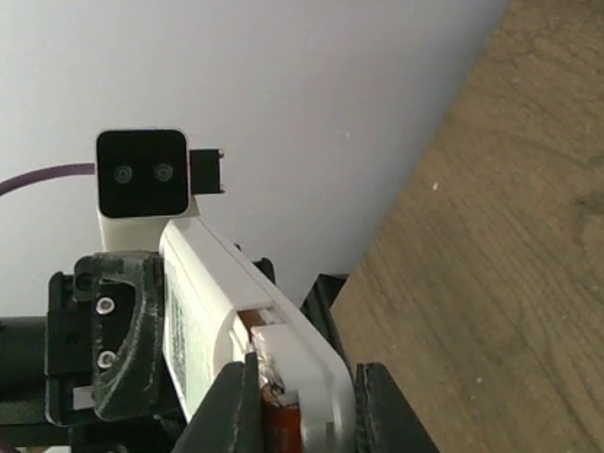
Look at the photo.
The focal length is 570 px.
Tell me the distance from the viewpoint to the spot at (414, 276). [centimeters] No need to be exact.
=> Depth: 54 centimeters.
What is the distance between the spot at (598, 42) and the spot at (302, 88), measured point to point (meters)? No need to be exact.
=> It comes to 0.29 meters.
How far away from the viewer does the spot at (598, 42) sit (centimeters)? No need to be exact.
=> Roughly 39 centimeters.
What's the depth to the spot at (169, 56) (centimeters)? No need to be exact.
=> About 54 centimeters from the camera.
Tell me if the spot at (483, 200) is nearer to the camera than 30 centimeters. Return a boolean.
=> false
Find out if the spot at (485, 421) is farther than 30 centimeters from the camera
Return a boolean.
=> true
